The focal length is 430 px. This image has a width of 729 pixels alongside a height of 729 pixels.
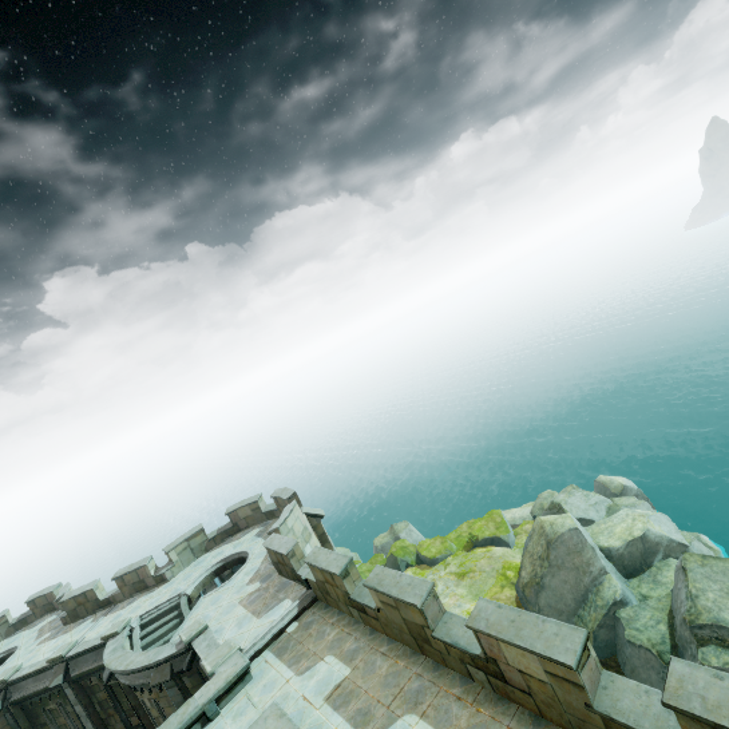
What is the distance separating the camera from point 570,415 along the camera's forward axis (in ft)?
260

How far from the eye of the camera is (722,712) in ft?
17.7

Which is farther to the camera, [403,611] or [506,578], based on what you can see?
[506,578]

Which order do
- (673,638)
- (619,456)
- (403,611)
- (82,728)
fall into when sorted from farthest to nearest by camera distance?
(619,456)
(82,728)
(673,638)
(403,611)

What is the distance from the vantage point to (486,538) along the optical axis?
29660 mm

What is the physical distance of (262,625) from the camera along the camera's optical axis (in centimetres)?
1520

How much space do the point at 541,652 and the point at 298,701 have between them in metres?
7.47

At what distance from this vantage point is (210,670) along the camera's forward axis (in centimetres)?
1365

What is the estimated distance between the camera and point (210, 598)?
19.2m

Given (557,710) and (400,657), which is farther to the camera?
(400,657)

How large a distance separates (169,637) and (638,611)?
21534 millimetres

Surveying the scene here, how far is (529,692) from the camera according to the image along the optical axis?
8.20m

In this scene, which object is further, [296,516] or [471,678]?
[296,516]

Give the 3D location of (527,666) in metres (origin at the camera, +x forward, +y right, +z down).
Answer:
(7.88, 2.96, 5.46)

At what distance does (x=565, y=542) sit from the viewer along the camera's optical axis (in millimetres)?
22436

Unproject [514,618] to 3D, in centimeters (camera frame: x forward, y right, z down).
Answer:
(820, 283, 479)

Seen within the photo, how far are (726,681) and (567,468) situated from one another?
195 feet

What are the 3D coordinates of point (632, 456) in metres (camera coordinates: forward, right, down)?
(52.54, 32.92, 11.38)

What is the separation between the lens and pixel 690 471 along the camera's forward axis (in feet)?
147

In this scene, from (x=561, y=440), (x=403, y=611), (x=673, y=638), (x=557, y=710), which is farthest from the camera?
(x=561, y=440)

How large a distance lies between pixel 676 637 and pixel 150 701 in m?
21.3

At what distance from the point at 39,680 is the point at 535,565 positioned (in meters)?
25.0

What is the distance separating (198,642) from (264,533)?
795 cm
